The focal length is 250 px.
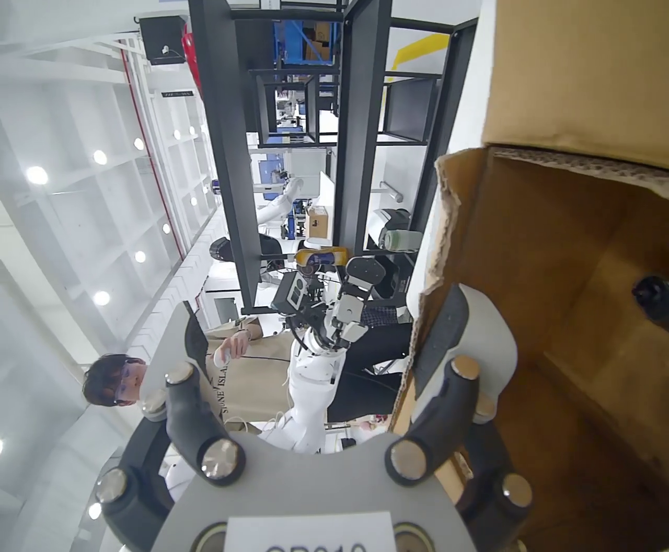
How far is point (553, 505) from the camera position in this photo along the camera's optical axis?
0.577ft

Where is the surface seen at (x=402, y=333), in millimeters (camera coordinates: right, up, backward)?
(319, -260, -1112)

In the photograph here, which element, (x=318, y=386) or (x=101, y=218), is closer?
(x=318, y=386)

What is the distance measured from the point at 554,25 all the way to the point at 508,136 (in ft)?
0.160

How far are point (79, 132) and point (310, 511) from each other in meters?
5.049

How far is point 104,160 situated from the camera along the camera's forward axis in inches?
141.59

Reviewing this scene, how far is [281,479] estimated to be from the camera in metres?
0.056

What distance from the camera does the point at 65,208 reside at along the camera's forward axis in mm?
3072

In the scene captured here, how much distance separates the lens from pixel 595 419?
0.718 ft

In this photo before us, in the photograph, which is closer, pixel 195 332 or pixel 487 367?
pixel 487 367

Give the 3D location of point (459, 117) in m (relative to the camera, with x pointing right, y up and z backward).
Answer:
(0.219, 0.264, -0.410)

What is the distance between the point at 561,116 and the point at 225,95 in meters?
0.623

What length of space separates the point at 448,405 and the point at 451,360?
0.51 inches

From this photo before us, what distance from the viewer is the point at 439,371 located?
7.7 centimetres

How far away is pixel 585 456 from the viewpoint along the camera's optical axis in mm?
202

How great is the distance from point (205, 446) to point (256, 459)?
0.53 inches

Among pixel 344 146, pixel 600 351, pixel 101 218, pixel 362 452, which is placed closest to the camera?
pixel 362 452

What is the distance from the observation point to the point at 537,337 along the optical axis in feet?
0.821

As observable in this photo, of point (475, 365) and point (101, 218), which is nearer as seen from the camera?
point (475, 365)

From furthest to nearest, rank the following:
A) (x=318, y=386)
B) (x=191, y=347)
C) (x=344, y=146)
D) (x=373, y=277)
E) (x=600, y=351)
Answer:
1. (x=344, y=146)
2. (x=318, y=386)
3. (x=373, y=277)
4. (x=600, y=351)
5. (x=191, y=347)

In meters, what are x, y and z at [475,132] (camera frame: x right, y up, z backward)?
(0.225, 0.219, -0.376)

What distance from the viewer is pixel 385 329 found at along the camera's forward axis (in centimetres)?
111.7

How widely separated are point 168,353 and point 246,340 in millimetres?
883
